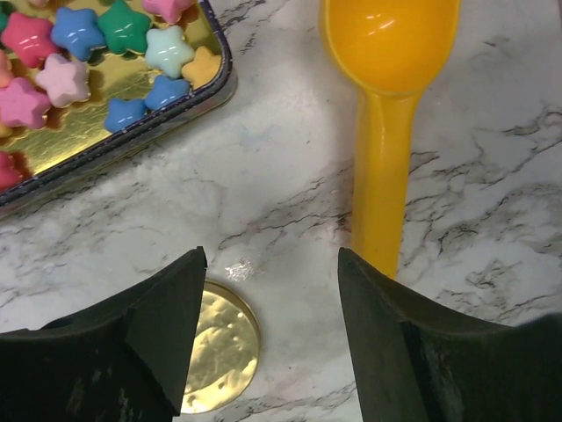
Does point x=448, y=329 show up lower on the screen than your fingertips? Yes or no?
Yes.
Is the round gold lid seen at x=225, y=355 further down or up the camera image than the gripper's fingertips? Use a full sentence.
The round gold lid seen at x=225, y=355 is further down in the camera image.
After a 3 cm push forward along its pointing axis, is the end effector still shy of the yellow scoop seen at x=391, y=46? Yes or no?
Yes
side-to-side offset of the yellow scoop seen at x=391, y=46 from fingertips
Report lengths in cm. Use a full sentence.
To be in line with the yellow scoop seen at x=391, y=46, the fingertips should slide 5.2 cm to the right.
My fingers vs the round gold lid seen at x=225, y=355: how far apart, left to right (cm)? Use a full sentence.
Taken left-right from the claw, the round gold lid seen at x=225, y=355 is located 2.8 cm to the left.
